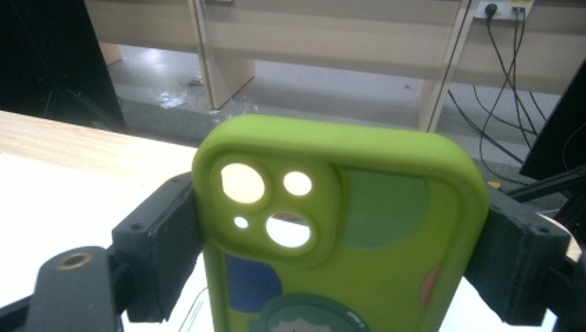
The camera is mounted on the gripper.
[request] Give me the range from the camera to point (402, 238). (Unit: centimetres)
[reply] 8.1 centimetres
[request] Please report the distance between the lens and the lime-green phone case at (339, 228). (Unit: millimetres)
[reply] 83 millimetres
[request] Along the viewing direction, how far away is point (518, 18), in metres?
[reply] 1.093 metres
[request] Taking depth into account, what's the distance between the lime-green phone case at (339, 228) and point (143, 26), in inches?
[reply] 74.6 inches
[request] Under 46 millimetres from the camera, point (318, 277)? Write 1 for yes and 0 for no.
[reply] 0
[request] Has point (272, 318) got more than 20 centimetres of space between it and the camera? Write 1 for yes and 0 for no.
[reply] 0
